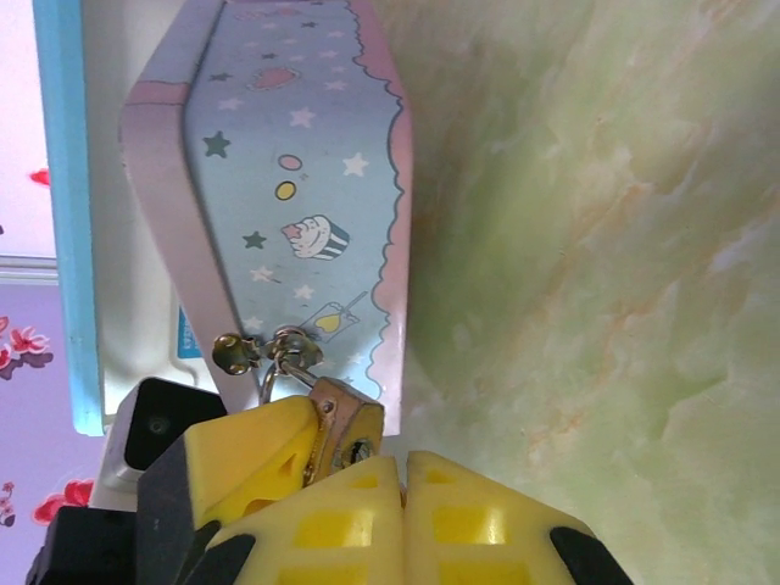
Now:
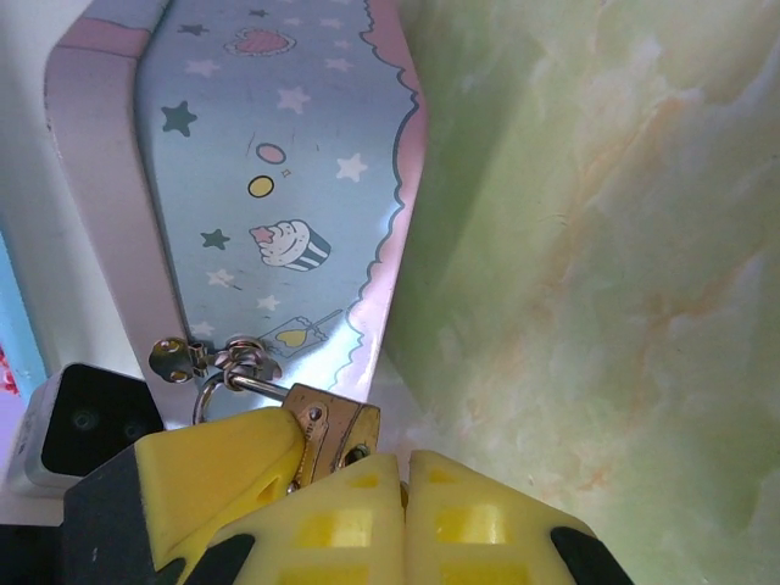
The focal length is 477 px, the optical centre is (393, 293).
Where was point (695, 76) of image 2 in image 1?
[649, 176]
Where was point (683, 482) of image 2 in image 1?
[627, 416]
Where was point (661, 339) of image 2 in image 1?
[620, 329]
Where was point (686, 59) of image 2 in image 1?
[645, 165]
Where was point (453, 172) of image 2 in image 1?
[478, 209]
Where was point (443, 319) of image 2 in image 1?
[457, 319]
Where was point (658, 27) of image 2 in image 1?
[631, 143]
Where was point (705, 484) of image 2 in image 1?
[640, 416]
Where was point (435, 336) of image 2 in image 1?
[449, 332]
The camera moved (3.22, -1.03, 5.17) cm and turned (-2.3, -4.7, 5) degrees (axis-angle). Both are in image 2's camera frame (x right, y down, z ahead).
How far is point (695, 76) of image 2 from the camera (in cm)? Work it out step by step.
In image 1: (649, 176)
Lens distortion: small
Corrected for the turn = (649, 176) rotated by (2.3, 4.7, -5) degrees = (692, 124)
Disparity in y = 124 - 76 = 48 px
Pixels from centre = 124 - 293 = -169 px
Depth = (focal length · move down - pixels from centre · move ahead) / disparity = (477 · (-1.03) - (-169) · 5.17) / 48 = (-491.31 - (-873.73)) / 48 = 382.42 / 48 = 8.0 cm
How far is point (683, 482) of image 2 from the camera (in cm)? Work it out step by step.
In image 1: (627, 416)
Lens distortion: small
Corrected for the turn = (627, 416) rotated by (2.3, 4.7, -5) degrees = (685, 378)
Disparity in y = 378 - 482 = -104 px
Pixels from centre = 378 - 293 = 85 px
Depth = (focal length · move down - pixels from centre · move ahead) / disparity = (477 · (-1.03) - 85 · 5.17) / (-104) = (-491.31 - 439.45) / (-104) = -930.76 / (-104) = 8.9 cm
